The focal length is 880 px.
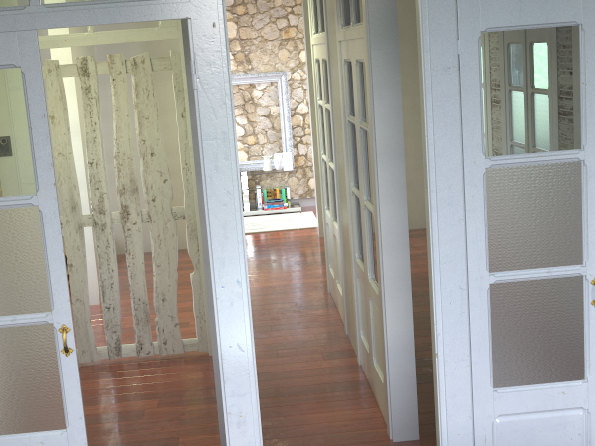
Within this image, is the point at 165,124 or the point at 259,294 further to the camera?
the point at 165,124

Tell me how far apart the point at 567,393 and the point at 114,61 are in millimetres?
3706

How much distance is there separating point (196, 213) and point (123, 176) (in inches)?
21.6

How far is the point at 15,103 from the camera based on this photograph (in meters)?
3.01

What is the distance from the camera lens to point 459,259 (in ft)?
10.5

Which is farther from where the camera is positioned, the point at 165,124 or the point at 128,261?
the point at 165,124

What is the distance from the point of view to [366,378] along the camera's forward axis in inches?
217

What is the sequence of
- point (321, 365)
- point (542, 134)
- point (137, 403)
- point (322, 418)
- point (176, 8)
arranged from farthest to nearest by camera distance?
1. point (321, 365)
2. point (137, 403)
3. point (322, 418)
4. point (542, 134)
5. point (176, 8)

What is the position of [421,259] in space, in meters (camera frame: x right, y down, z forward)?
(1.18, 0.35, 8.41)

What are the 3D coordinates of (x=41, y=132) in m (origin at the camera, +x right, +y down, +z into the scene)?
(-0.88, -0.31, 3.02)

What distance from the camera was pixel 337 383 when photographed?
17.9ft

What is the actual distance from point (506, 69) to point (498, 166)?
0.35 m

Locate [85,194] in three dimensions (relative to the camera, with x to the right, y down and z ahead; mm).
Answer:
(-1808, -246, 7468)

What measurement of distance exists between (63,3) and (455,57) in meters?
1.36

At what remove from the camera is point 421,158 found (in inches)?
379

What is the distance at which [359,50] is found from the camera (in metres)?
4.61

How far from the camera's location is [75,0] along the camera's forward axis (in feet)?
9.72

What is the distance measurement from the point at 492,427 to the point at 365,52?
1.94 metres

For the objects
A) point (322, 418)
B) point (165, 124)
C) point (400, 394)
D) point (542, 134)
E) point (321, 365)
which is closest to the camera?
point (542, 134)

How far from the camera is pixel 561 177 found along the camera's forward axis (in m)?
3.21

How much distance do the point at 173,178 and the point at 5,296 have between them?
21.0 ft

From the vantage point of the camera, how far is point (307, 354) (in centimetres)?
604

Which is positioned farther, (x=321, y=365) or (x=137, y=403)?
(x=321, y=365)
